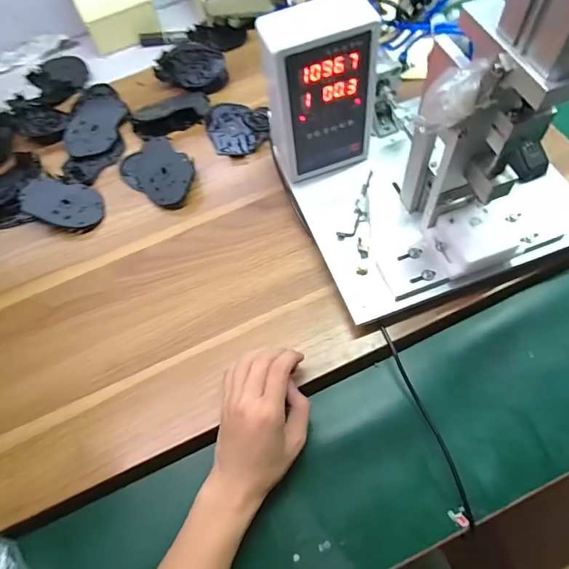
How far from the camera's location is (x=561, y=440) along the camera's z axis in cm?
43.2

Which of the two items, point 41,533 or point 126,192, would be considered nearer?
point 41,533

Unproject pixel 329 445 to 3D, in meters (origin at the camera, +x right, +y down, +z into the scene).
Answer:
(0.046, 0.167, 0.438)

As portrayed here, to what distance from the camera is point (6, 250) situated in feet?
1.830

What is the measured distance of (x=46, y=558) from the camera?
41.8cm

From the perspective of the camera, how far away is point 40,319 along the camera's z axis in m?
0.511

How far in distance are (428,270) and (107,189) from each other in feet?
1.435

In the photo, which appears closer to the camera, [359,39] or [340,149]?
[359,39]

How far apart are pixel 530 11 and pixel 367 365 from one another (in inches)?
12.82

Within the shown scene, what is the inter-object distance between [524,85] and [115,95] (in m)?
0.634

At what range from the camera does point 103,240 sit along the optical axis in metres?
0.561

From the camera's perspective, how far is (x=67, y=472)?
42.1 cm

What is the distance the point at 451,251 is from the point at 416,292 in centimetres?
5.7

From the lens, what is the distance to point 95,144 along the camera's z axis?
63.5cm

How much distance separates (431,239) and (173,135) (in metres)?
0.404

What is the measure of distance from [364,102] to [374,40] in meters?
0.069

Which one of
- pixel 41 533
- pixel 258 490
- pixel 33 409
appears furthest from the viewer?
pixel 33 409

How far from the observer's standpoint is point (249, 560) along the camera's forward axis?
0.394 metres

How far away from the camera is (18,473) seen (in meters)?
0.424

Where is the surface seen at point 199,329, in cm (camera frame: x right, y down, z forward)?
(-9.8, 5.3, 48.9)

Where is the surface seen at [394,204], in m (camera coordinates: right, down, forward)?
(0.133, -0.097, 0.513)

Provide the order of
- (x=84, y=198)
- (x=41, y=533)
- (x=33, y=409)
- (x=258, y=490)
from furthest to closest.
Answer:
(x=84, y=198)
(x=33, y=409)
(x=41, y=533)
(x=258, y=490)
